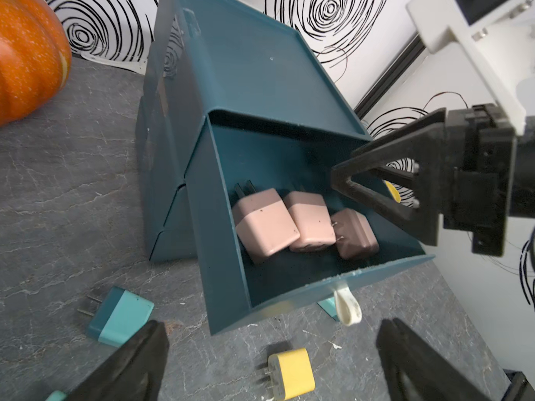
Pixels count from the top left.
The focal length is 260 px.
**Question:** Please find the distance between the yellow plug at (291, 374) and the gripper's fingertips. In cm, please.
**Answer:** 24.8 cm

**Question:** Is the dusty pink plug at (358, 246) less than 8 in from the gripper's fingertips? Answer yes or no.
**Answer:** yes

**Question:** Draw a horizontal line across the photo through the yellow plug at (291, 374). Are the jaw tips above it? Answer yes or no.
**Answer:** yes

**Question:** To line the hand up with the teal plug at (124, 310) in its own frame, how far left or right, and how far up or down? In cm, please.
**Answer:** 14.1 cm to the left, then 12.5 cm down

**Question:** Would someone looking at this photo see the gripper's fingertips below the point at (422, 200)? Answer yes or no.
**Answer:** yes

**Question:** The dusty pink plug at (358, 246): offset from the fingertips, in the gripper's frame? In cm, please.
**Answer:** 7.6 cm to the right, then 6.1 cm down, then 11.9 cm forward

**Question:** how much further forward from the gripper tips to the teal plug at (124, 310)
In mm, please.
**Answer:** 108 mm

